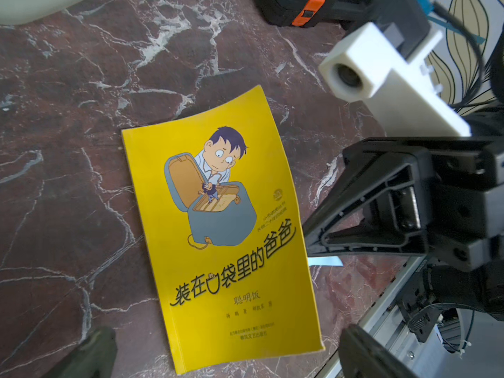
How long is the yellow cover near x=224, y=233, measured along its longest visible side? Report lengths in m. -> 0.207m.
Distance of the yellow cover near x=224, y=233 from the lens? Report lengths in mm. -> 200mm.
